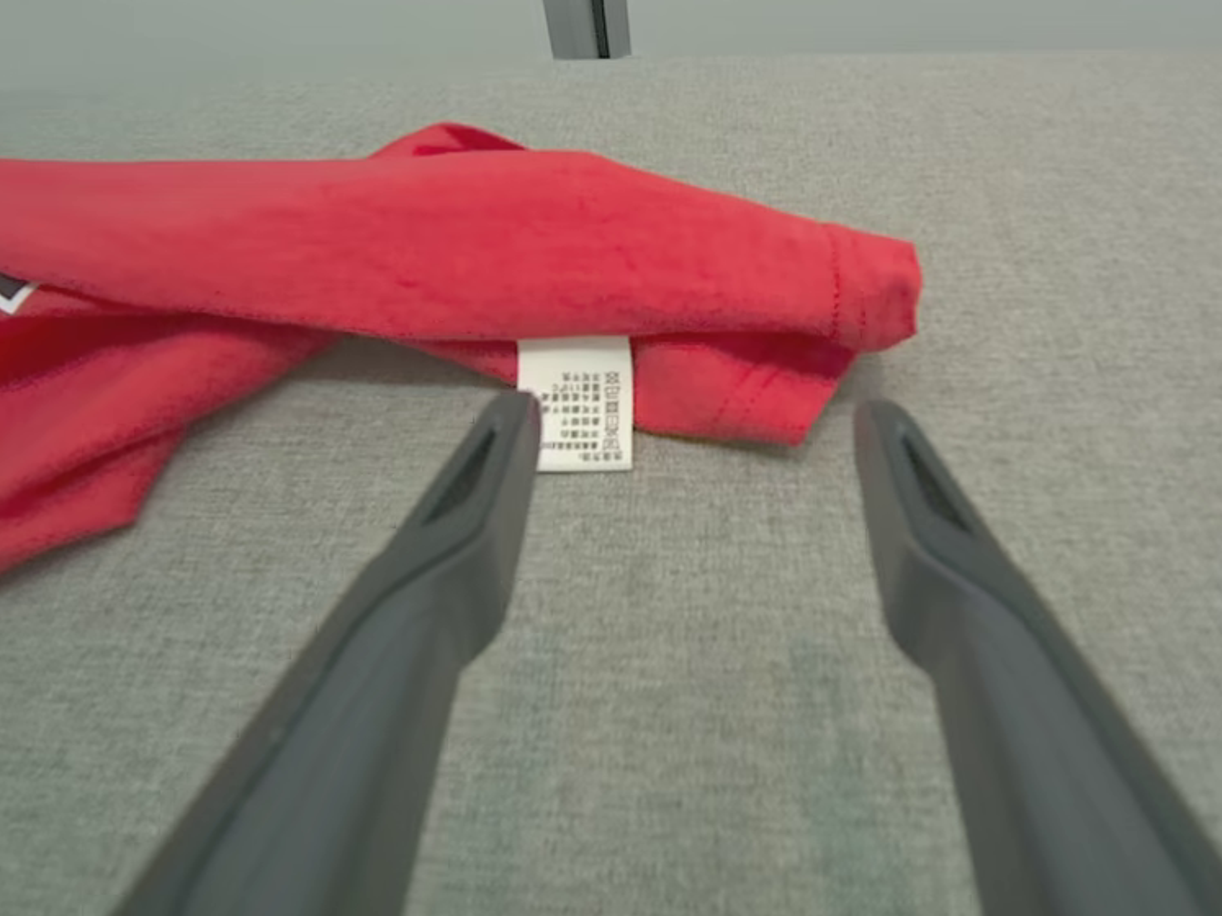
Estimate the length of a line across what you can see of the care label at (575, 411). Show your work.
Actual size ≈ 3.1 cm
Edges: (573, 337), (577, 473)
Size in pixels = √((577 − 573)² + (473 − 337)²) = 136 px
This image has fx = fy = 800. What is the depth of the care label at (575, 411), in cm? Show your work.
Distance from the camera = focal length × actual size ÷ size in pixels = 800 × 3.1 ÷ 136 = 18.2 cm
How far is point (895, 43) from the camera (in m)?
0.629
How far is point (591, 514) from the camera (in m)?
0.160
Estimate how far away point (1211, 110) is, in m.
0.295
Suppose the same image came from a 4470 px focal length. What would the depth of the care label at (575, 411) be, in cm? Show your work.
Distance from the camera = focal length × actual size ÷ size in pixels = 4470 × 3.1 ÷ 136 = 101.9 cm
